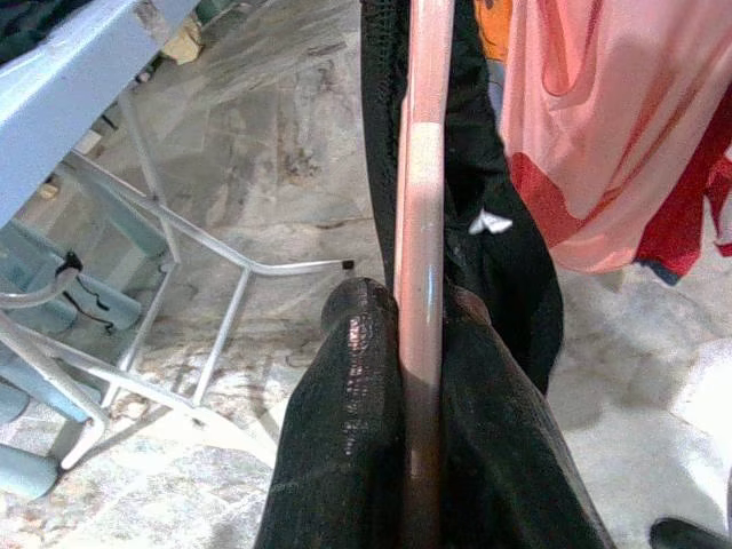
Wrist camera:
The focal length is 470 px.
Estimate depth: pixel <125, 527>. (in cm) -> Approximately 88.3 cm.
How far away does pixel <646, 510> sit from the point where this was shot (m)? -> Approximately 0.688 m.
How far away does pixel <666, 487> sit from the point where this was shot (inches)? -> Approximately 27.5 in.
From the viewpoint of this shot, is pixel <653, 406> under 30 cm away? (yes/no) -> No.
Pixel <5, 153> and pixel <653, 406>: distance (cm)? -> Approximately 90.6 cm.
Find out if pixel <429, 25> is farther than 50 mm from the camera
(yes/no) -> Yes.
